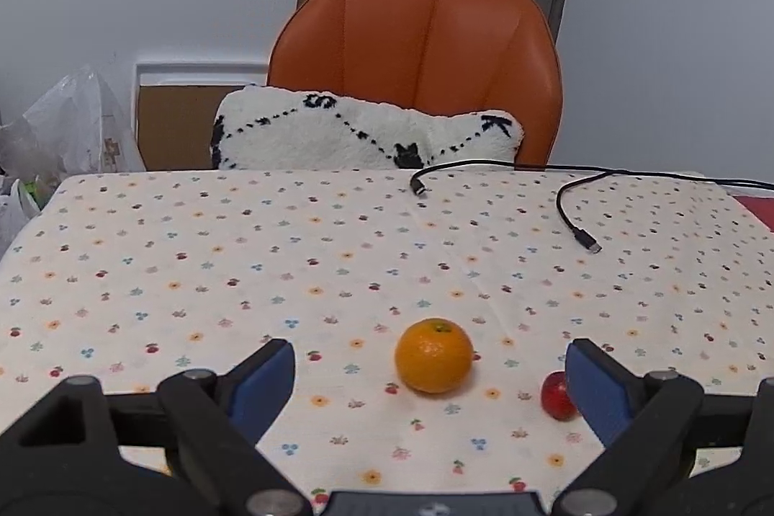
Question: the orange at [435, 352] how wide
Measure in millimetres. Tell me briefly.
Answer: Looks like 38 millimetres.

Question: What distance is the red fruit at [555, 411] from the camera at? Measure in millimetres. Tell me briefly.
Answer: 259 millimetres.

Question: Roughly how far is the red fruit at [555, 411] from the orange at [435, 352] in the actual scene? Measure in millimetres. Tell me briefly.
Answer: It's about 71 millimetres.

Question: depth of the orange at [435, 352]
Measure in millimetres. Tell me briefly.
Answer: Its depth is about 254 millimetres.

